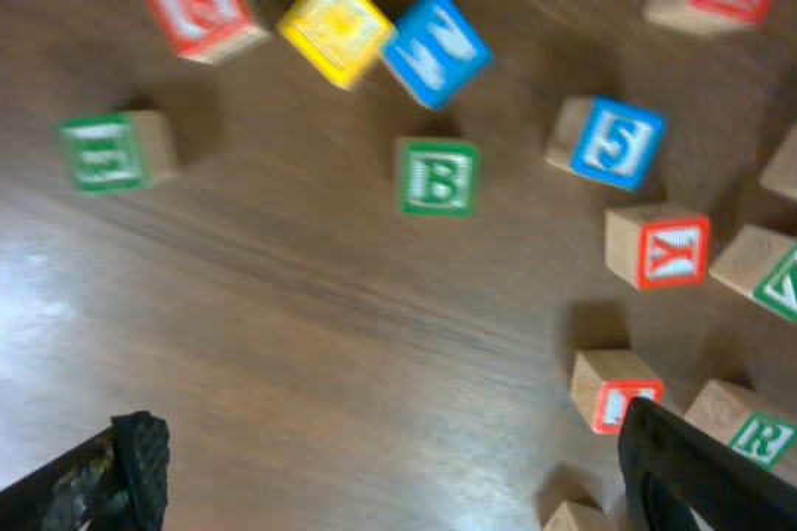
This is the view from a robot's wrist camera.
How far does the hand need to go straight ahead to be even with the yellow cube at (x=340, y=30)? roughly 13.1 centimetres
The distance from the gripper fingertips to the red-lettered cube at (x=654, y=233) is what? roughly 17.0 centimetres
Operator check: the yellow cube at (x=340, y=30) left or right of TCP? left
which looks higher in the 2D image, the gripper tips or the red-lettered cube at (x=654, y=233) the red-lettered cube at (x=654, y=233)
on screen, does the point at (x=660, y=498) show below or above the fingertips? below
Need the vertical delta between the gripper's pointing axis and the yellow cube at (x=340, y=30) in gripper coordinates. up by 7.3 centimetres
